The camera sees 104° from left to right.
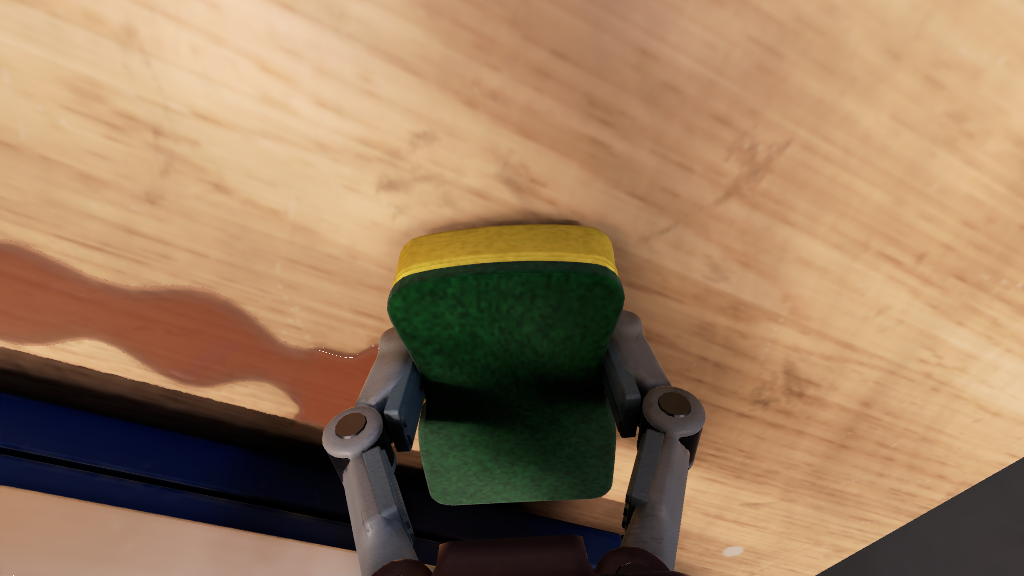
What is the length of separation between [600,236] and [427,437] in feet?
0.259

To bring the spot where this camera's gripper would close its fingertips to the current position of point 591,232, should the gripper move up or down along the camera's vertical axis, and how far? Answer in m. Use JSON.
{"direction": "up", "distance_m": 0.035}

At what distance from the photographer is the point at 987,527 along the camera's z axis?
294mm

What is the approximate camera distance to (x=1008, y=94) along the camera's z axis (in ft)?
0.370

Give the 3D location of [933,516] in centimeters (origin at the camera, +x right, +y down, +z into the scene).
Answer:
(33.6, 18.2, 32.2)

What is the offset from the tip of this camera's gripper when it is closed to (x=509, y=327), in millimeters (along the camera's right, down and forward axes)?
(-1, -9, -16)

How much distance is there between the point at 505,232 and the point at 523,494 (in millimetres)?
93

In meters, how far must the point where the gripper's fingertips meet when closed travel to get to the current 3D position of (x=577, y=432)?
0.033

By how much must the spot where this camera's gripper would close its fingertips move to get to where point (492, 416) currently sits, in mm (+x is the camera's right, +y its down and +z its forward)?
(-6, 19, 2)

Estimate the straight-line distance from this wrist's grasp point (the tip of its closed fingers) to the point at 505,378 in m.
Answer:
0.009

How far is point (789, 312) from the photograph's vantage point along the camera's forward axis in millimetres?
152

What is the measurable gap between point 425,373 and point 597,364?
1.78 inches

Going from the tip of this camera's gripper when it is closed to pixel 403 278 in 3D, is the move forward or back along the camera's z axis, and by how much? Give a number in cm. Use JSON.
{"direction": "back", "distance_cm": 1.9}

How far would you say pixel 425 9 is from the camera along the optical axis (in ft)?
0.330

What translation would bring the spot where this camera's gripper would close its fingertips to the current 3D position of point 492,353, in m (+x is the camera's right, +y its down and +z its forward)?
(-0.005, -0.001, -0.011)

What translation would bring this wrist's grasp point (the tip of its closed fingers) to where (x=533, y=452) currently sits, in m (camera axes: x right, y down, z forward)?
(0.007, 0.034, 0.011)

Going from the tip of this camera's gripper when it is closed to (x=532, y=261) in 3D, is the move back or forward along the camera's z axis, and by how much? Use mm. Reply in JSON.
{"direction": "back", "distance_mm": 19}

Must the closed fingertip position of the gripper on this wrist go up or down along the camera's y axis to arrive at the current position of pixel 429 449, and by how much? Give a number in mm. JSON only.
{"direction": "down", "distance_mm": 32}

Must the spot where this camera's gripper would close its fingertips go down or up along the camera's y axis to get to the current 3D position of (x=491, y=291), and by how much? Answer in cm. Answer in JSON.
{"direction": "up", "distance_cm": 1.8}

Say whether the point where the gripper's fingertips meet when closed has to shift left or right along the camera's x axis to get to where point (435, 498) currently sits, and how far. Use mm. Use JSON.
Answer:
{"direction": "left", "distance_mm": 27}
